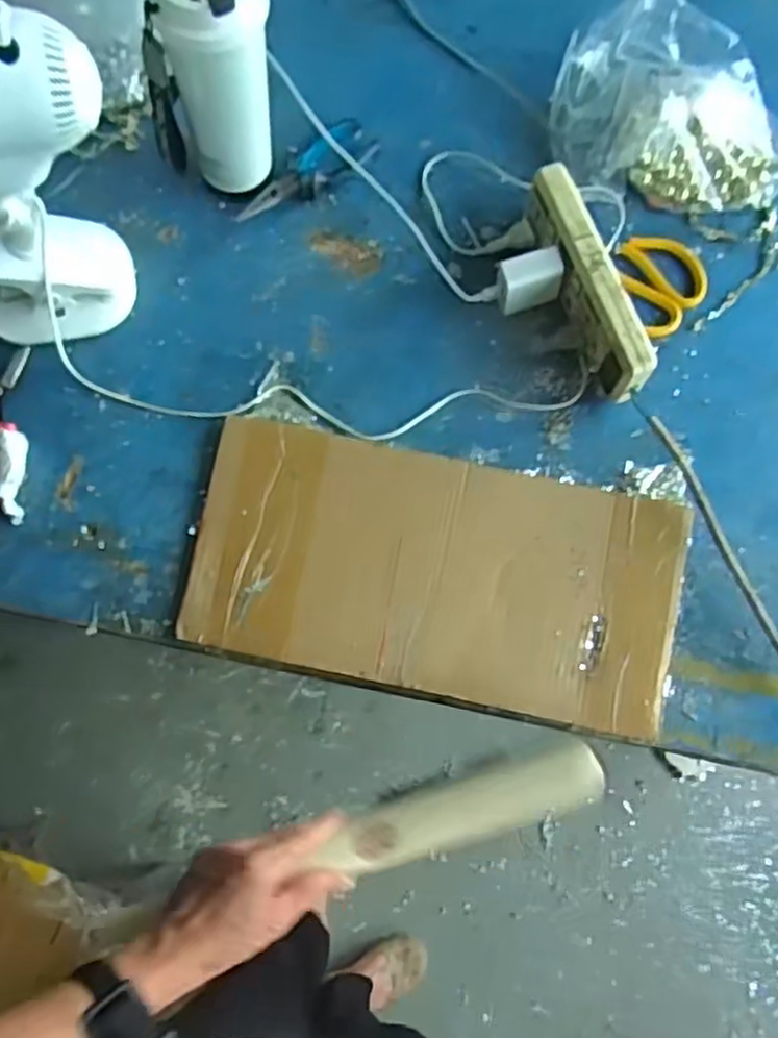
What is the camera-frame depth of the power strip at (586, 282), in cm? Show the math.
Opposite edges: (535, 173), (638, 390)
Actual size across the line of sight ≈ 21.6 cm
Size in pixels = √((638 - 535)² + (390 - 173)²) = 240 px
Focal length ≈ 750 px
Depth = focal length · actual size / size in pixels = 750 · 21.6 / 240 = 67.5 cm
